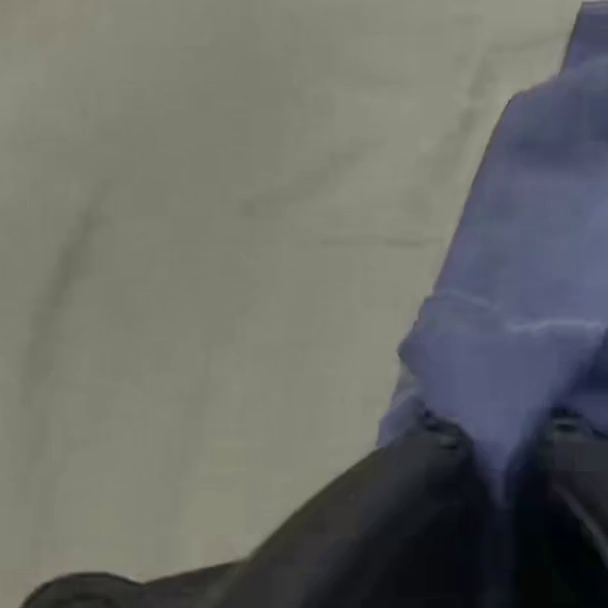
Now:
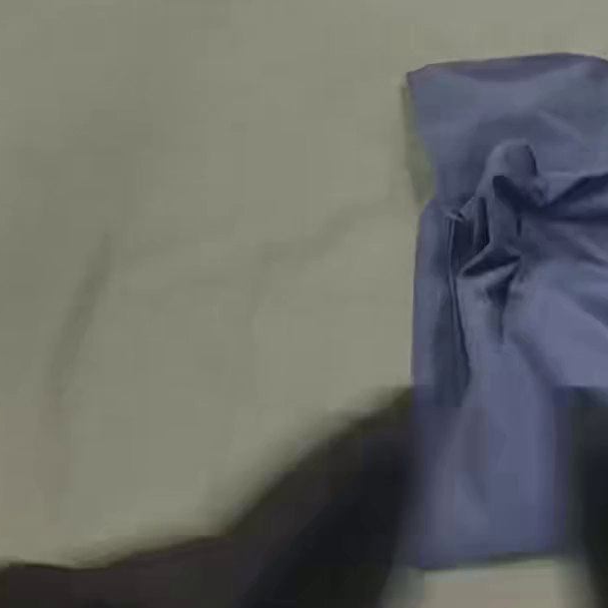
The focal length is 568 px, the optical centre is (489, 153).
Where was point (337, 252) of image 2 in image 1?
[342, 218]
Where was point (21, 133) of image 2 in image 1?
[27, 138]
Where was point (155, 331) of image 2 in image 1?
[160, 314]
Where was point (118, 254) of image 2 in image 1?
[123, 242]
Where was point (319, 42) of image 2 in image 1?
[318, 18]
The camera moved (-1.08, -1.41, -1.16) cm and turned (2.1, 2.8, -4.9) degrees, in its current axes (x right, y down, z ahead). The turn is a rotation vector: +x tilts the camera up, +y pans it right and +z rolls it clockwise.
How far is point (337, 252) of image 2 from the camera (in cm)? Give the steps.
In image 1: (342, 218)
Lens distortion: small
Corrected for the turn = (342, 218) rotated by (-2.1, -2.8, 4.9) degrees = (305, 226)
Parallax in x = 305 − 337 = -32 px
Pixels from centre = 305 − 489 = -184 px
Depth = (focal length × move right − pixels from centre × move ahead) ÷ parallax = (568 × (-1.08) − (-184) × (-1.16)) ÷ (-32) = (-613.44 − 213.44) ÷ (-32) = -826.88 ÷ (-32) = 25.8 cm
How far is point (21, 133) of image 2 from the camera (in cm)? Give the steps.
In image 1: (27, 138)
Lens distortion: too large to triangulate
Depth ≈ 31.8 cm
